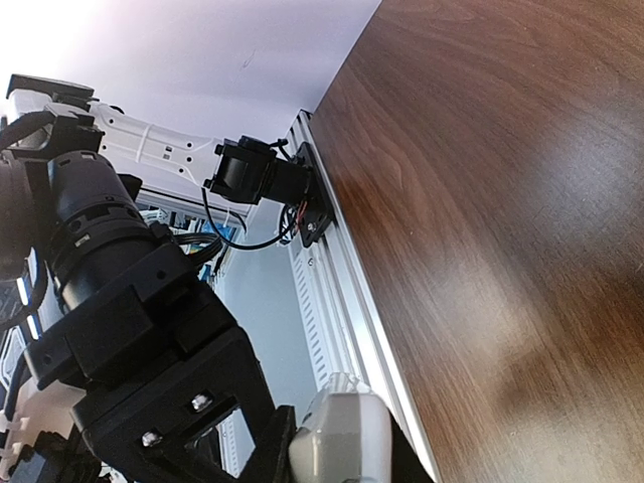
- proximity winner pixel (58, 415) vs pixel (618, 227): pixel (58, 415)
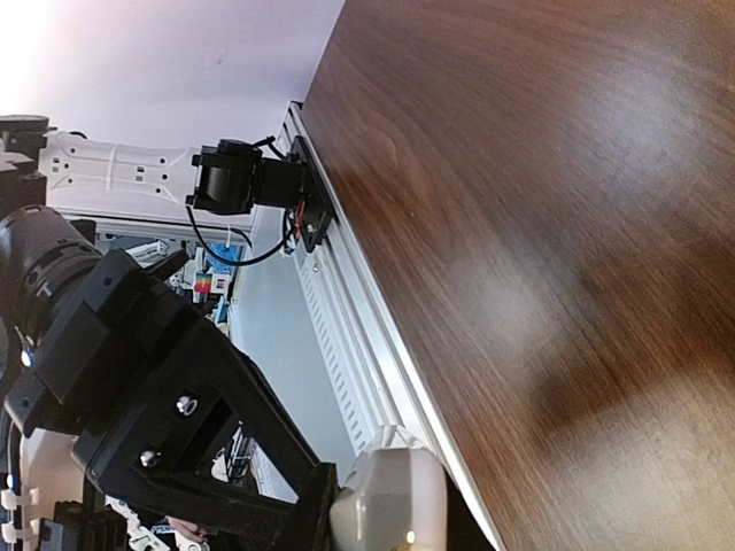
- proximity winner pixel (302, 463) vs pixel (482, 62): pixel (302, 463)
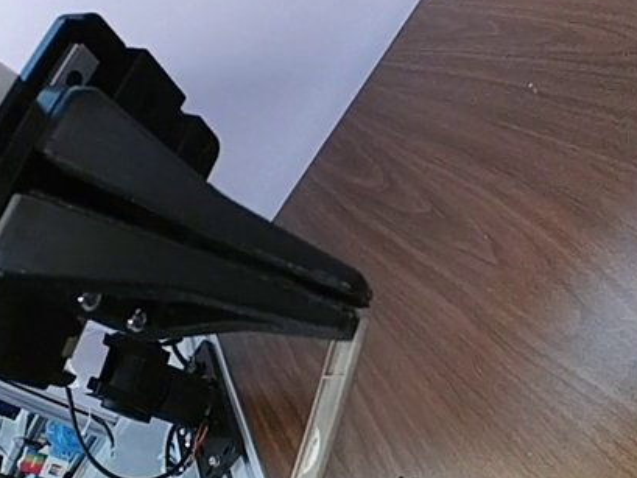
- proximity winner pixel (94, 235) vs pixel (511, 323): pixel (94, 235)
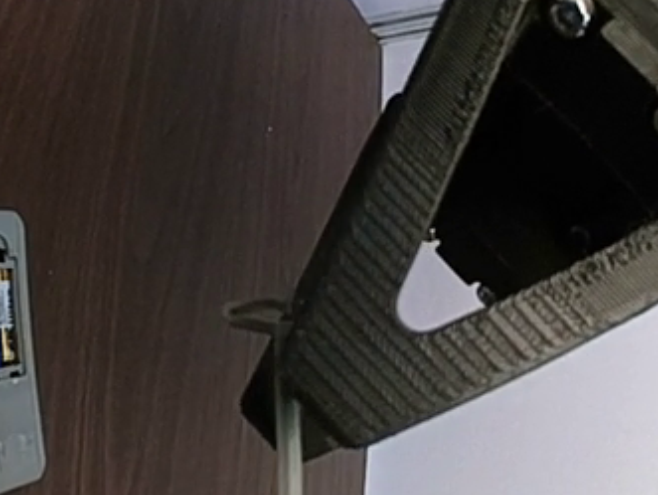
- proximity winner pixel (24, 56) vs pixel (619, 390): pixel (24, 56)
